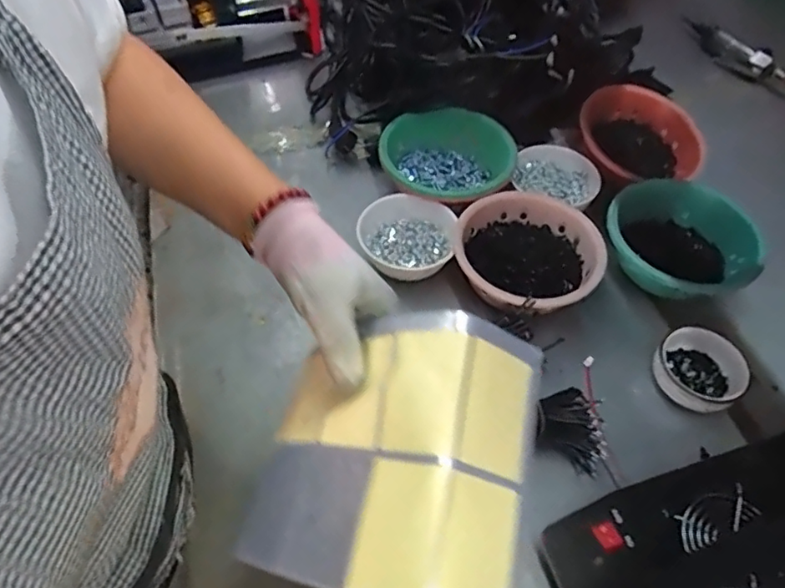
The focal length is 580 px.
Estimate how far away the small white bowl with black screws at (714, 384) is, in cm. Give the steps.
Opposite edges: (651, 369), (750, 370)
Real size ≈ 11.1 cm
Size in pixels = √((750 − 651)² + (370 − 369)²) = 99 px
Distance = focal length × real size / size in pixels = 580 × 11.1 / 99 = 65.0 cm
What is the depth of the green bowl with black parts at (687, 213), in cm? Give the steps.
Opposite edges: (609, 238), (761, 238)
Real size ≈ 19.7 cm
Size in pixels = 761 − 609 = 152 px
Distance = focal length × real size / size in pixels = 580 × 19.7 / 152 = 75.2 cm
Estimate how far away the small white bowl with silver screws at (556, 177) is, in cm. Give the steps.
Opposite edges: (517, 158), (601, 186)
Real size ≈ 12.4 cm
Size in pixels = √((601 − 517)² + (186 − 158)²) = 89 px
Distance = focal length × real size / size in pixels = 580 × 12.4 / 89 = 80.8 cm
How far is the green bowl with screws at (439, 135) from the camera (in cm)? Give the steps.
Opposite edges: (378, 155), (517, 155)
Real size ≈ 19.8 cm
Size in pixels = 517 − 378 = 139 px
Distance = focal length × real size / size in pixels = 580 × 19.8 / 139 = 82.6 cm
